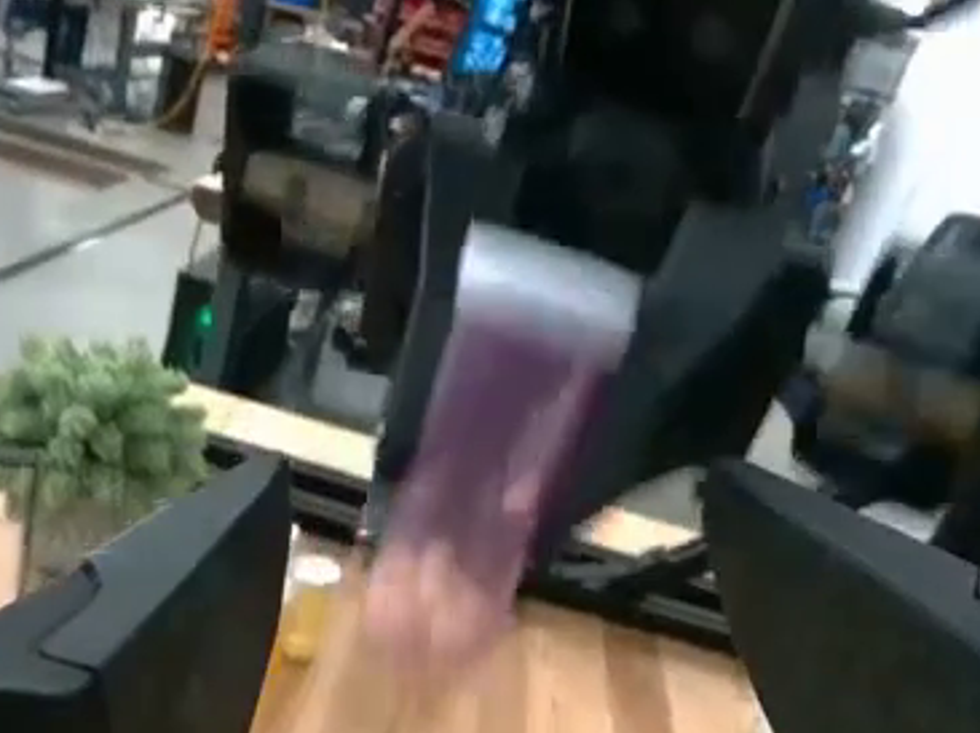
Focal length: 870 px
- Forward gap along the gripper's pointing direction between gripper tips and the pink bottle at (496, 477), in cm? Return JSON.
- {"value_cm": 2.7}
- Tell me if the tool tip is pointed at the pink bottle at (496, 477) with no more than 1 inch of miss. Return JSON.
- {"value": true}
